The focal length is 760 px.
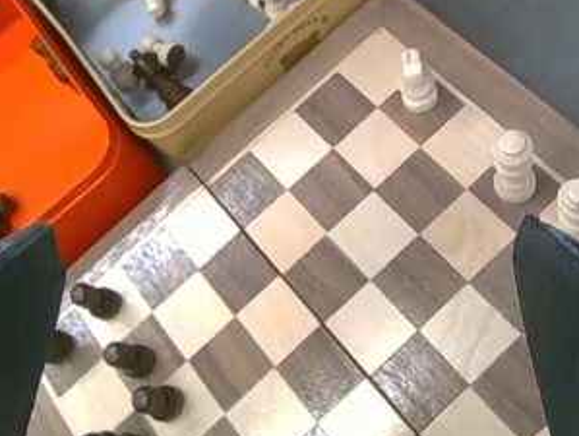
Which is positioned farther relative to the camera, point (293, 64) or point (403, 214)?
point (293, 64)

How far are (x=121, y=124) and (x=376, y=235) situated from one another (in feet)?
0.462

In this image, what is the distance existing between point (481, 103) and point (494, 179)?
0.138ft

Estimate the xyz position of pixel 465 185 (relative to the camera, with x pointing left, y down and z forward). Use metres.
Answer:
(-0.080, -0.015, 0.343)

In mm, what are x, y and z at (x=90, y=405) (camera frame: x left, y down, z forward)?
(93, 86, 364)

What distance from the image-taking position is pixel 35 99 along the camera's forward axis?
46.5 cm

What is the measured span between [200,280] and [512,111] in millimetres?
167

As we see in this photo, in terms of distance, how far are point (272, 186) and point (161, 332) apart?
0.086 m

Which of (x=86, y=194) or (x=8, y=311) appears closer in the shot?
(x=8, y=311)

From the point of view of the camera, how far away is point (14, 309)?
0.127m

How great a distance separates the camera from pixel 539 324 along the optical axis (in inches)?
5.42

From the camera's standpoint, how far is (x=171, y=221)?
1.253 ft

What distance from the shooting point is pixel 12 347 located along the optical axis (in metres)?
0.127

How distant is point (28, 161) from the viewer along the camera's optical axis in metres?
0.451

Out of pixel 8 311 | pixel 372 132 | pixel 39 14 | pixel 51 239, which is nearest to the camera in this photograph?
pixel 8 311

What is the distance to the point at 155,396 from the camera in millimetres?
337

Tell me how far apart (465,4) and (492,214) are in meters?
0.131

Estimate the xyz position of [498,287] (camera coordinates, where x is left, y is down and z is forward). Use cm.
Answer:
(-8.9, 2.9, 32.4)

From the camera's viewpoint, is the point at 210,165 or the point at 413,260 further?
the point at 210,165

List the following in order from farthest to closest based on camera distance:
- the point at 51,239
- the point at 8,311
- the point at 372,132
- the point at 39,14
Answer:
1. the point at 39,14
2. the point at 372,132
3. the point at 51,239
4. the point at 8,311

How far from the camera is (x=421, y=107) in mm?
357

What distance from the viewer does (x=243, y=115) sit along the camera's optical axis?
0.389 metres

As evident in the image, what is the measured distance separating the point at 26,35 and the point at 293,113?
0.211 metres
